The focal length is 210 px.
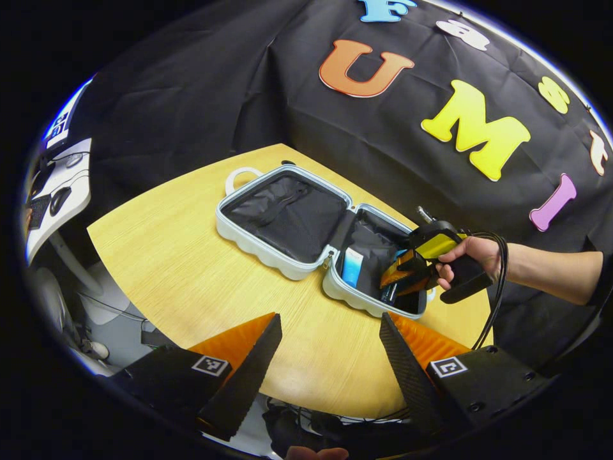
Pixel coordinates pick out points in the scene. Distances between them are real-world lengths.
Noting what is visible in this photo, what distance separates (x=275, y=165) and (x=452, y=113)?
617 mm

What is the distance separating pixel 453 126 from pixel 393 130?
20.8 centimetres

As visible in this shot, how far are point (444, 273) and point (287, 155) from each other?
0.66 metres

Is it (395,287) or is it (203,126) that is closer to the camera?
(395,287)

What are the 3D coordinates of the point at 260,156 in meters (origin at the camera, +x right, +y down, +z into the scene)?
(-0.162, -0.281, 0.637)

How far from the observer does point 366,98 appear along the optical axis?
523 mm

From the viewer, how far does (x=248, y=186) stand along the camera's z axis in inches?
16.19

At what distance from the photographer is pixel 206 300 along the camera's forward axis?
273mm

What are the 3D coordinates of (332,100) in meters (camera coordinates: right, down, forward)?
(0.072, -0.518, 0.575)

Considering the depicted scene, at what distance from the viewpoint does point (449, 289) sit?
228 mm

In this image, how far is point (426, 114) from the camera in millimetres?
461

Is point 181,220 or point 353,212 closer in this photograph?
point 181,220

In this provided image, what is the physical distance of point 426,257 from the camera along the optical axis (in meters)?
0.28

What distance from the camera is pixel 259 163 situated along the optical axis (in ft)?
1.97

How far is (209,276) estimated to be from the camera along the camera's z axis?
305 millimetres

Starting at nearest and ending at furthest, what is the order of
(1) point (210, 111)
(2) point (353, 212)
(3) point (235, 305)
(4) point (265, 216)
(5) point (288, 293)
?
(3) point (235, 305) → (5) point (288, 293) → (4) point (265, 216) → (2) point (353, 212) → (1) point (210, 111)

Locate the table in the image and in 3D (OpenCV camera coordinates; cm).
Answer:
(184, 281), at (-20.3, 9.2, 27.9)

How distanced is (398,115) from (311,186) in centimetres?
39.8
